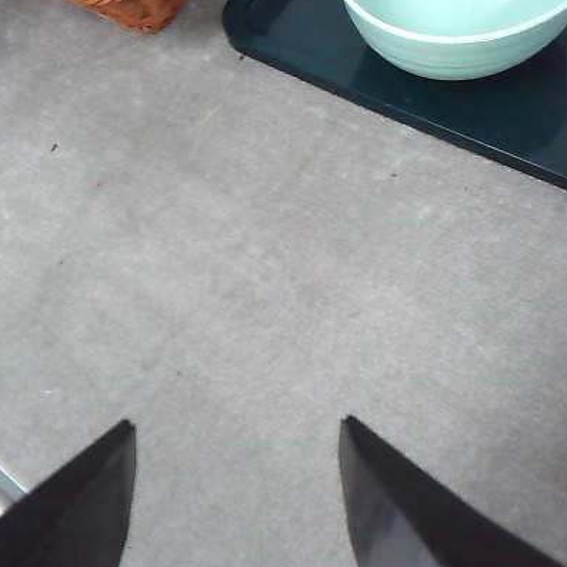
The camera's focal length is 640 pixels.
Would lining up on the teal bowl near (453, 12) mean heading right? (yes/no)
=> yes
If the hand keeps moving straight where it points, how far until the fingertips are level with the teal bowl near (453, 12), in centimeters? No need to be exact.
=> 27 cm
